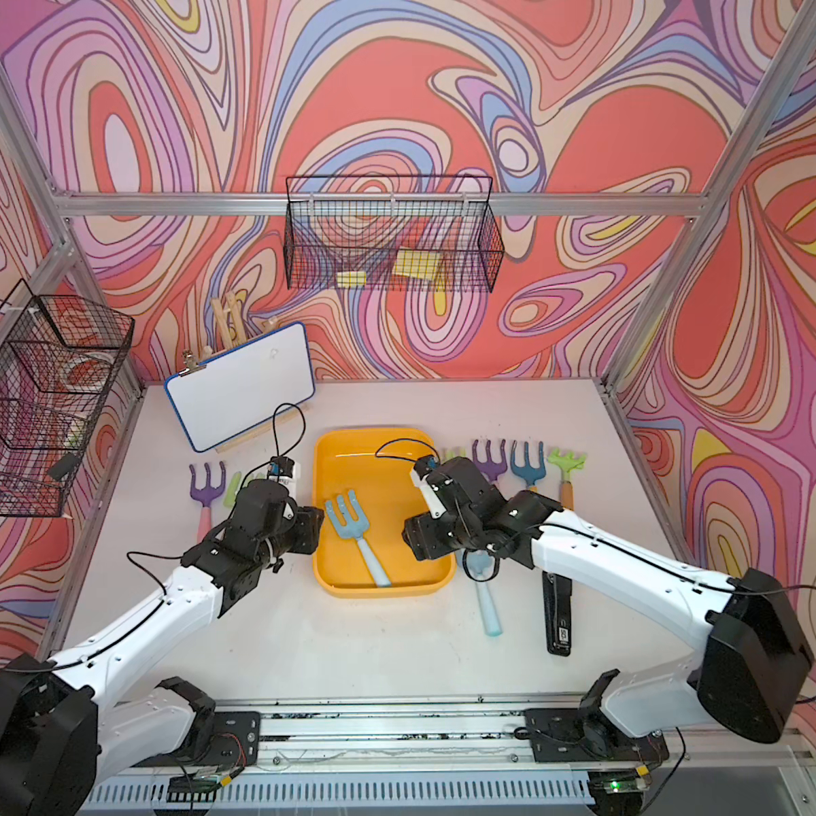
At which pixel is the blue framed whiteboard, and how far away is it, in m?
(208, 399), 0.928 m
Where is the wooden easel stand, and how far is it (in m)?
(228, 326), 0.928 m
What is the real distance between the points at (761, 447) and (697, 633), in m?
0.534
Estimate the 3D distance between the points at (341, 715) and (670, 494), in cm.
80.9
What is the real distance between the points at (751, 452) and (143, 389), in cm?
126.7
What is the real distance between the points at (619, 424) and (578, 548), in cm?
78.3
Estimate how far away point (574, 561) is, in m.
0.529
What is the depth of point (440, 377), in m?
1.256
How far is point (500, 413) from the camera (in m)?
1.181
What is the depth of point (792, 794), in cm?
71.0
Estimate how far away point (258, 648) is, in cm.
84.8
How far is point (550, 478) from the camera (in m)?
1.051
